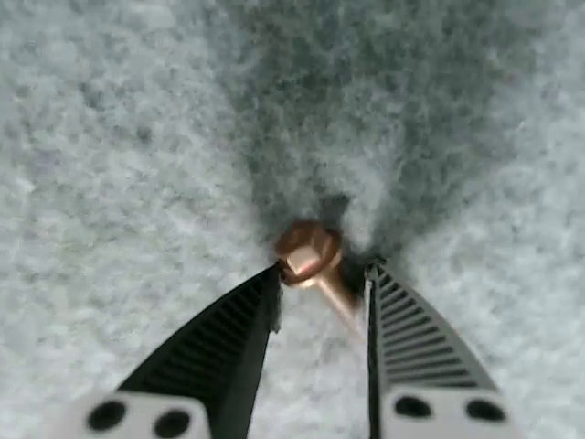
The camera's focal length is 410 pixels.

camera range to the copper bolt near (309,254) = 11 cm
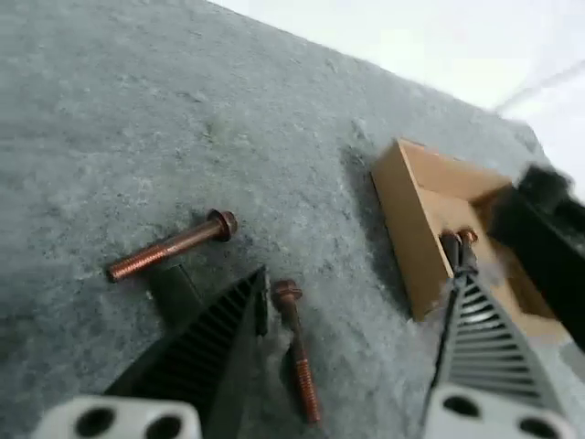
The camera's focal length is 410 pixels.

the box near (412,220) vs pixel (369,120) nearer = The box near (412,220)
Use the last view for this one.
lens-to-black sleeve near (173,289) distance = 20 cm
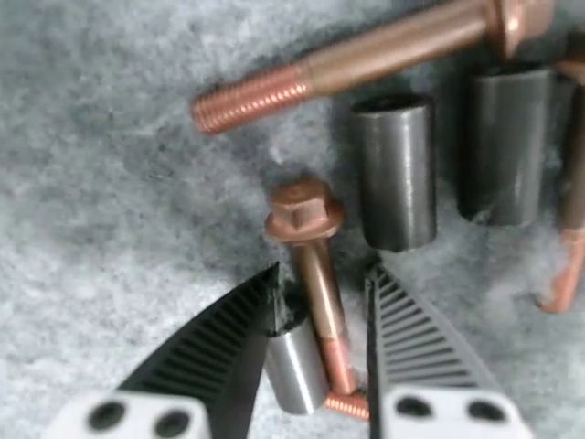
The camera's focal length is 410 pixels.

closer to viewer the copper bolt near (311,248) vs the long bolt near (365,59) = The long bolt
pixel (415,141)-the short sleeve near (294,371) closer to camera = Pixel (415,141)
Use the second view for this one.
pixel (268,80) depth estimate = 39 cm
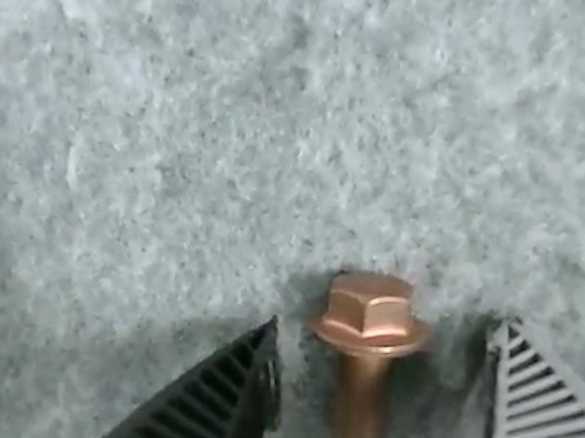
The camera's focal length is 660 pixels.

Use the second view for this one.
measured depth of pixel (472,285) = 11 cm
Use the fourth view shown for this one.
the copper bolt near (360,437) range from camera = 12 cm
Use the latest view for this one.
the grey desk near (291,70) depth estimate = 12 cm
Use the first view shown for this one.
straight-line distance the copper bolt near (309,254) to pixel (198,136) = 4 cm
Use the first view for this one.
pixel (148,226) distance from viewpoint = 12 cm
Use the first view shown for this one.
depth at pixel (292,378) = 14 cm
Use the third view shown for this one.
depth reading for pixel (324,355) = 12 cm
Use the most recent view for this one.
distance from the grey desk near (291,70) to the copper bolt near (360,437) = 7 cm
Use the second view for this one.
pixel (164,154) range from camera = 27 cm
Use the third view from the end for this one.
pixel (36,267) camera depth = 18 cm
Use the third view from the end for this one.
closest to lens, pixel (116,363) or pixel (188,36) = Pixel (116,363)
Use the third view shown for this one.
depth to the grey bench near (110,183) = 10 cm
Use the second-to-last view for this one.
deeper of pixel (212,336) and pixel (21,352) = Pixel (21,352)
